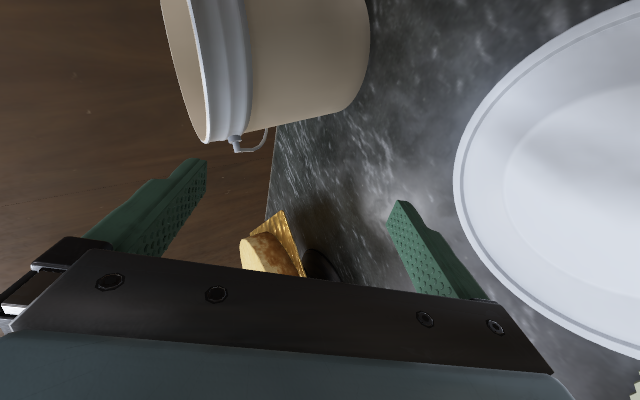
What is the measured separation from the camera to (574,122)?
155 mm

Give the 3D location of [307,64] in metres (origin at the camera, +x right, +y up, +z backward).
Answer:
(-0.012, 0.133, -0.250)

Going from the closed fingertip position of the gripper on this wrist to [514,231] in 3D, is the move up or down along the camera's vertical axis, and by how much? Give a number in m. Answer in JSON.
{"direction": "down", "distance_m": 0.027}

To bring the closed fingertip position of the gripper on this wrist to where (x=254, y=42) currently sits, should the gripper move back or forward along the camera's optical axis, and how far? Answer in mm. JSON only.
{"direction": "forward", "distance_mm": 60}

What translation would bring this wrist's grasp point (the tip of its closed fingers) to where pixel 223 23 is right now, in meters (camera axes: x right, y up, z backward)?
(-0.064, 0.130, -0.040)

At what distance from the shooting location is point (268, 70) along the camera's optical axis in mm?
231

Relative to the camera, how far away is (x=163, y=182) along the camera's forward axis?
4.26 inches

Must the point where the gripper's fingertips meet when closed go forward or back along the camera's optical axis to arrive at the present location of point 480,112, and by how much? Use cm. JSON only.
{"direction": "forward", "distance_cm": 4.4}

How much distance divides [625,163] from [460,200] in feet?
0.324

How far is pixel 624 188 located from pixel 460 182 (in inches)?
3.69

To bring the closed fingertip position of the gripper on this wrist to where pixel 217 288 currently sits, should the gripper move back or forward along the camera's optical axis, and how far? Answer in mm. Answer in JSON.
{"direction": "back", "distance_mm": 96}

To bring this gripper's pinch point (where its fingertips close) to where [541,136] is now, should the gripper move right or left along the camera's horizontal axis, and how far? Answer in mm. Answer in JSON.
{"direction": "right", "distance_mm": 156}

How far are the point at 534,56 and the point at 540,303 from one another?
0.573ft

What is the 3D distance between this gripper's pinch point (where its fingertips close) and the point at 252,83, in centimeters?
13.7

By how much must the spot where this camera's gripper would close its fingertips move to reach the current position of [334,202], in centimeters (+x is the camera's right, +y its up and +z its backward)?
(3.4, -0.7, -28.6)

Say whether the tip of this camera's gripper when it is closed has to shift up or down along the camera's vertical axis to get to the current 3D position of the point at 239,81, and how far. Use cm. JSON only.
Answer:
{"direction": "up", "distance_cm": 9.8}

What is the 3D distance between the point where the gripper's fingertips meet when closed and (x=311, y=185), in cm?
34.4

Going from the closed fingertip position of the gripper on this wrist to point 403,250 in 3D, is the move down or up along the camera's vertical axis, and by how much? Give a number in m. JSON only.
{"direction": "down", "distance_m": 0.030}

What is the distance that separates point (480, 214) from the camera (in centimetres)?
21.7

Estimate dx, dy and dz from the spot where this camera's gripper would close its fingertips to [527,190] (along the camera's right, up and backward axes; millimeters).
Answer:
(159, 4, -32)
